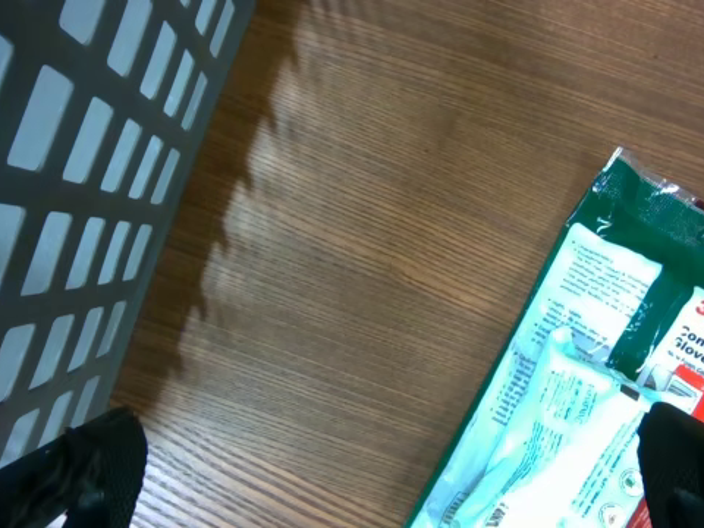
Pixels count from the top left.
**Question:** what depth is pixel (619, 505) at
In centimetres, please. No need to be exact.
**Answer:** 22 centimetres

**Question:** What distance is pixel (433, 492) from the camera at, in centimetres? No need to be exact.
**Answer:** 26 centimetres

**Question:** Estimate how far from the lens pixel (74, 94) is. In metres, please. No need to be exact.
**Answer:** 0.14 metres

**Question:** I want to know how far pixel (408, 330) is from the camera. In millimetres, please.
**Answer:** 263 millimetres

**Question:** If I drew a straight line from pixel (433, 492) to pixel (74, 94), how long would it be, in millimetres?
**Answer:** 241 millimetres

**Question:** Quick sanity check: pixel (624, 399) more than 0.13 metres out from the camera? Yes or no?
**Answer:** yes

